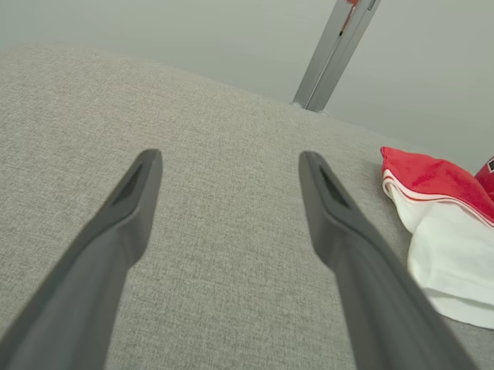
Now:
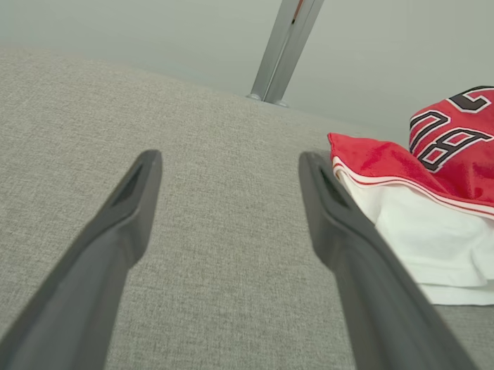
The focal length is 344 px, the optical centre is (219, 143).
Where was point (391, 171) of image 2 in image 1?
[444, 189]
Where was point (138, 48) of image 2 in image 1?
[186, 52]
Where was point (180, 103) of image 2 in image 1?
[235, 109]
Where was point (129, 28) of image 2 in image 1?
[179, 32]
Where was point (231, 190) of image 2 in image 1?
[289, 197]
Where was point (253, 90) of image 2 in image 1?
[296, 98]
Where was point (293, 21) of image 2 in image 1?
[342, 32]
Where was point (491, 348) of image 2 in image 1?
out of view
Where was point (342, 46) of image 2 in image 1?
[390, 60]
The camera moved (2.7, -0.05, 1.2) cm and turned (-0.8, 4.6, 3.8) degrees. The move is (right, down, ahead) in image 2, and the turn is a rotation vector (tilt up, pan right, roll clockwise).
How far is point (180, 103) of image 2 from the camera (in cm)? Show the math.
Match in image 1: (235, 109)
Lens distortion: small
Corrected for the turn = (235, 109) rotated by (0.8, -4.6, -3.8) degrees = (205, 104)
Shift in x = 205 - 180 = 25 px
Pixels from centre = 205 - 219 = -14 px
Depth = (focal length * move right - pixels from centre * move ahead) / shift = (344 * 2.7 - (-14) * 1.2) / 25 = (928.8 - (-16.8)) / 25 = 945.6 / 25 = 37.8 cm
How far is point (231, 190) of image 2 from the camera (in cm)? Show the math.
Match in image 1: (289, 197)
Lens distortion: small
Corrected for the turn = (289, 197) rotated by (0.8, -4.6, -3.8) degrees = (264, 188)
Shift in x = 264 - 231 = 33 px
Pixels from centre = 264 - 219 = 45 px
Depth = (focal length * move right - pixels from centre * move ahead) / shift = (344 * 2.7 - 45 * 1.2) / 33 = (928.8 - 54) / 33 = 874.8 / 33 = 26.5 cm
